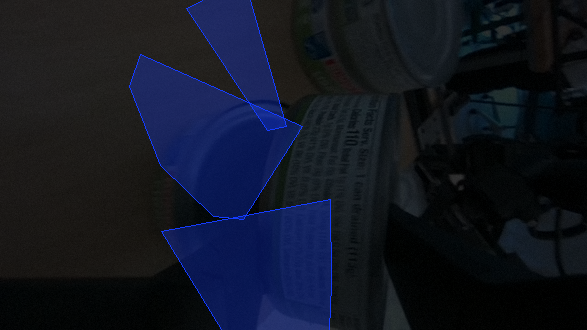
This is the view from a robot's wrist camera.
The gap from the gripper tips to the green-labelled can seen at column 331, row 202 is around 2.7 centimeters.
